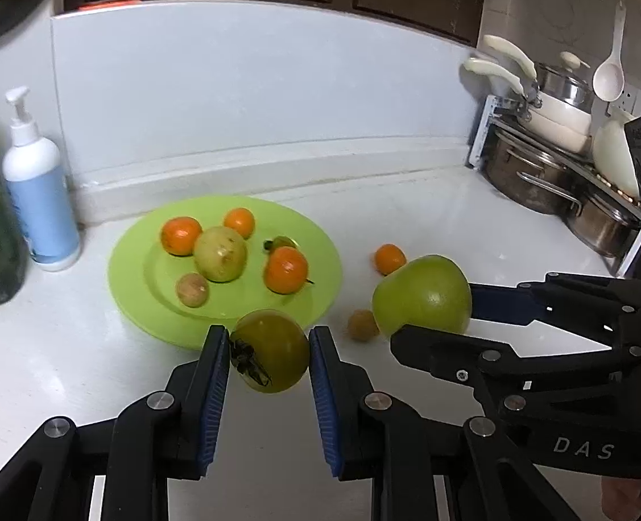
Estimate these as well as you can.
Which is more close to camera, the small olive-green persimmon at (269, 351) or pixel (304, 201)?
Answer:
Looks like the small olive-green persimmon at (269, 351).
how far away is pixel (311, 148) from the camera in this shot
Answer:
Roughly 18.7 inches.
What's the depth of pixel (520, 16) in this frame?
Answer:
Roughly 20.0 inches.
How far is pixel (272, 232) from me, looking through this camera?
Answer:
Close to 14.8 inches.
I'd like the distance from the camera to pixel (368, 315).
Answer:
Roughly 11.2 inches.
